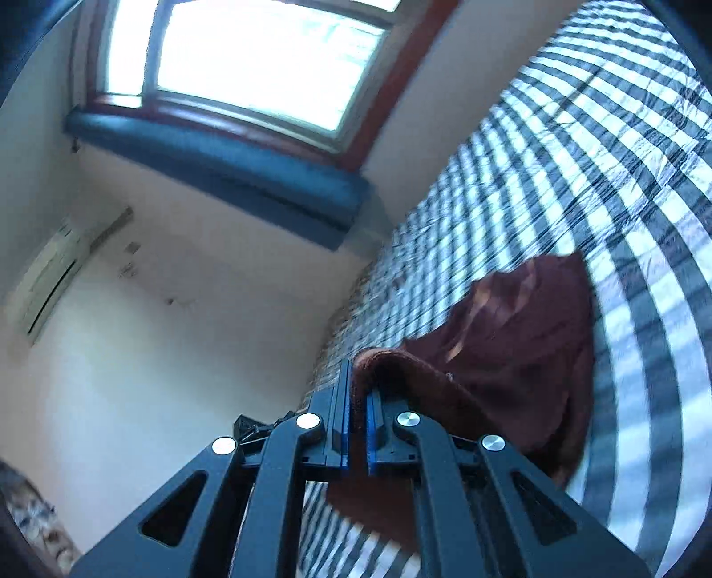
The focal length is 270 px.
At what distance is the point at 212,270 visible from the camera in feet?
4.484

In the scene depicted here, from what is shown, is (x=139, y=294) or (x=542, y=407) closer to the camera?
(x=542, y=407)

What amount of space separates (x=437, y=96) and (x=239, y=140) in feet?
2.326

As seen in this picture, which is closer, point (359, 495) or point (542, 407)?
point (359, 495)

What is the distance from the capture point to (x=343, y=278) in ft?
4.191

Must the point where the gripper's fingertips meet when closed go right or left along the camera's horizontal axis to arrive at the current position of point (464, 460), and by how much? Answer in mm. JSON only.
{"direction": "right", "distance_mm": 29}

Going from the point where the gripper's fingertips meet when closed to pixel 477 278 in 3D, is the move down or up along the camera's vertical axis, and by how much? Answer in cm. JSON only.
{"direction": "up", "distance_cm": 6.0}

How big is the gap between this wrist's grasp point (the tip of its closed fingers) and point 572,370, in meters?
0.143

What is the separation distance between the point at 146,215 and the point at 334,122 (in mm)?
1285

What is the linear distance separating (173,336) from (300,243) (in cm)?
79.4

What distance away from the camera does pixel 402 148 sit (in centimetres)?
76.1

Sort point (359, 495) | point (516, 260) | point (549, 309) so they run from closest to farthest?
point (359, 495)
point (549, 309)
point (516, 260)

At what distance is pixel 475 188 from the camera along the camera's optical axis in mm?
424

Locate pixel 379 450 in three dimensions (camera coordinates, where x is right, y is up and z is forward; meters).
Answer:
(0.006, -0.044, 0.070)

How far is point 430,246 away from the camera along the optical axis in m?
0.529

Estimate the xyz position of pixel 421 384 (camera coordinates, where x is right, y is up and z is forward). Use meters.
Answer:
(0.027, -0.036, 0.109)

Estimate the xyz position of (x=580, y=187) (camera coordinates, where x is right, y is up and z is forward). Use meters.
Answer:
(0.222, 0.111, 0.187)

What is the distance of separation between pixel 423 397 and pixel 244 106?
3.933 ft

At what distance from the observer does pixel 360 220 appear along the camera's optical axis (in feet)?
3.349

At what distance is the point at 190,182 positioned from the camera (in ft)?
2.826

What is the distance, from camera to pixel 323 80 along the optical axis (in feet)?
2.411

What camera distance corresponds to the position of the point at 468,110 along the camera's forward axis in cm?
59.8

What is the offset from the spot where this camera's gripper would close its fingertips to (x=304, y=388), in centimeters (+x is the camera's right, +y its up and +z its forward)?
(-26.2, -40.2, 112.2)

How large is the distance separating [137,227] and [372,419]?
1.907 metres

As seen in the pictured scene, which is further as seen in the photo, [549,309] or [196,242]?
[196,242]

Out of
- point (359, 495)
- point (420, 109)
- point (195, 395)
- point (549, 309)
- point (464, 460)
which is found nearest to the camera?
point (464, 460)

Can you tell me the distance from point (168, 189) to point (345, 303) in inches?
43.23
